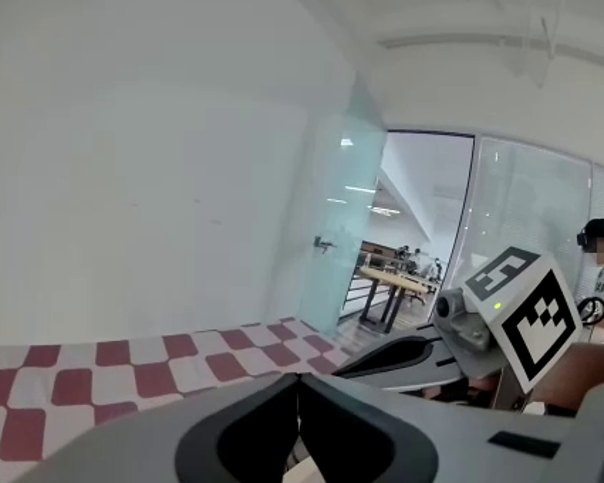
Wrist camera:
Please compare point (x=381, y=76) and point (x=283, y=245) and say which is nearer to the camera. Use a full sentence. Between point (x=381, y=76) and point (x=283, y=245), the one closer to the camera is point (x=283, y=245).
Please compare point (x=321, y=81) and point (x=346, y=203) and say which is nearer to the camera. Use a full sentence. Between point (x=321, y=81) and point (x=346, y=203), the one closer to the camera is point (x=321, y=81).
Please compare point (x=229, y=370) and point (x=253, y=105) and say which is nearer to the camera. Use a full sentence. Between point (x=229, y=370) and point (x=253, y=105), the one closer to the camera is point (x=229, y=370).
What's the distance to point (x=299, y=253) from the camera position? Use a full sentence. Seen from the camera, point (x=299, y=253) lies at a depth of 1.52 m.
